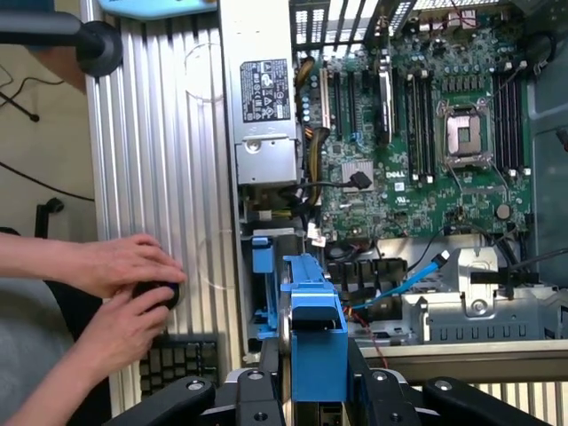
camera-nearest of the surface at (x=161, y=367) and the surface at (x=565, y=333) ... the surface at (x=565, y=333)
which nearer the surface at (x=296, y=345) vs the keyboard at (x=177, y=359) ... the surface at (x=296, y=345)
the surface at (x=29, y=231) camera range ... 143.3 cm
the surface at (x=233, y=80) z-depth ... 36.7 cm
the surface at (x=246, y=101) compared to the surface at (x=428, y=156), nearer ... the surface at (x=246, y=101)
Distance (the keyboard at (x=177, y=359), the surface at (x=246, y=101)) ... 39.1 cm
the surface at (x=296, y=345) ↔ the surface at (x=233, y=80) distance ... 31.8 cm
